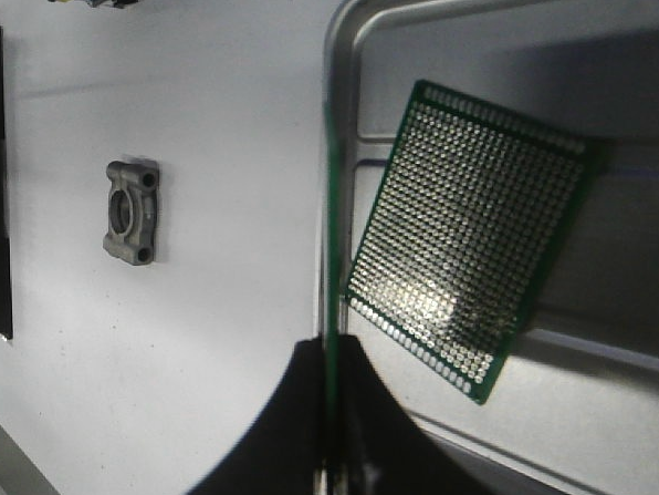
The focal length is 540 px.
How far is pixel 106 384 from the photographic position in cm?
35.5

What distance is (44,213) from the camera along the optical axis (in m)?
0.410

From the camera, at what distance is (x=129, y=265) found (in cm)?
32.0

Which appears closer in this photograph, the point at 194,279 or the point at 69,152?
the point at 194,279

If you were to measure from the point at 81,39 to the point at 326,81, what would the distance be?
23.1cm

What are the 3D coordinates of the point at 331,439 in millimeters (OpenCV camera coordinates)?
(0, 34, 98)

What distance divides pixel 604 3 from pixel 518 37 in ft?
0.071

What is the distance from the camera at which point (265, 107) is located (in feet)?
0.737

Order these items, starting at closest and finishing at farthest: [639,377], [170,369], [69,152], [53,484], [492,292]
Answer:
[639,377]
[492,292]
[170,369]
[69,152]
[53,484]

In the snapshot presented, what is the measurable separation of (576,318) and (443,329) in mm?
39

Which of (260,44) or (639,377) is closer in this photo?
(639,377)

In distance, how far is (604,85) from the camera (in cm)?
13.4

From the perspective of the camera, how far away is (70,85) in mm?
359

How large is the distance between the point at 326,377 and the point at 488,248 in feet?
0.262

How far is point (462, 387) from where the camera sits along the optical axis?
16.8 cm

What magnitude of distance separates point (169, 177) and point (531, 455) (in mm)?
209

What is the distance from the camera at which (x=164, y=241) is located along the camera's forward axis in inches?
11.45

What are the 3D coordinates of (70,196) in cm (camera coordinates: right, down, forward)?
(-17.9, -3.5, 37.3)

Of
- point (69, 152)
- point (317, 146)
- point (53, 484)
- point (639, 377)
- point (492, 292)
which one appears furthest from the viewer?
point (53, 484)

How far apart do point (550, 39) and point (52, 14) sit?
351mm

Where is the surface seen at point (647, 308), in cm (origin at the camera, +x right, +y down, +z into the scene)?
(7.5, 1.4, 13.2)

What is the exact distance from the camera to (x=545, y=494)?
0.154 m

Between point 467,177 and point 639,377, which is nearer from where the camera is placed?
point 639,377
